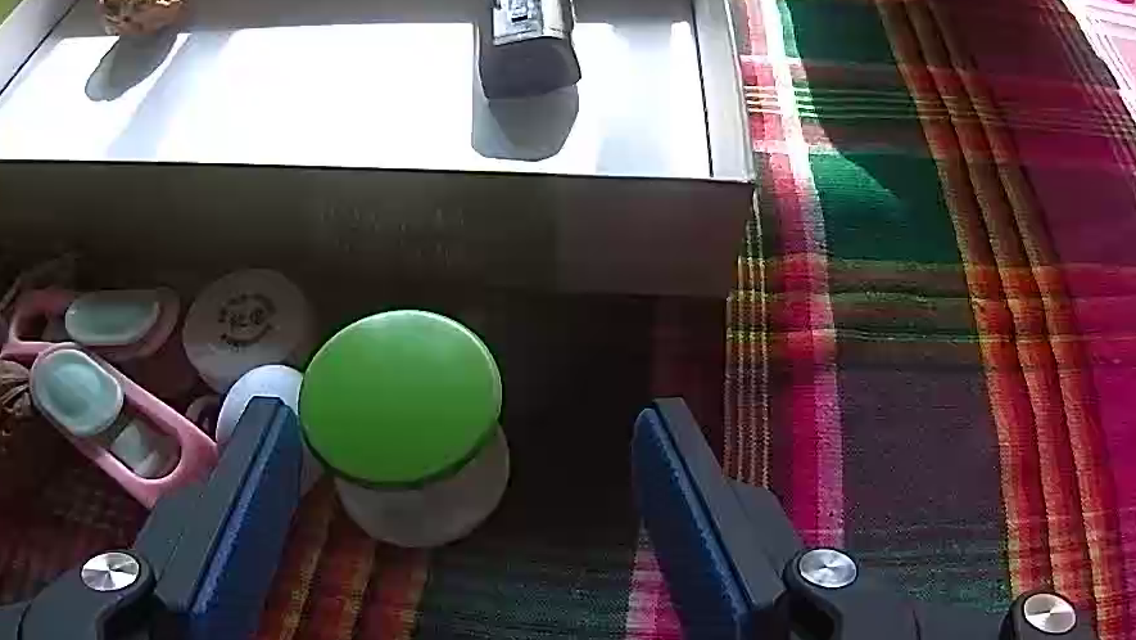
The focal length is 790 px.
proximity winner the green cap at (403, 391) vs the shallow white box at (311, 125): the green cap
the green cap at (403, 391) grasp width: 3.3cm
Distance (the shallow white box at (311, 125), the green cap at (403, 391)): 11.0cm
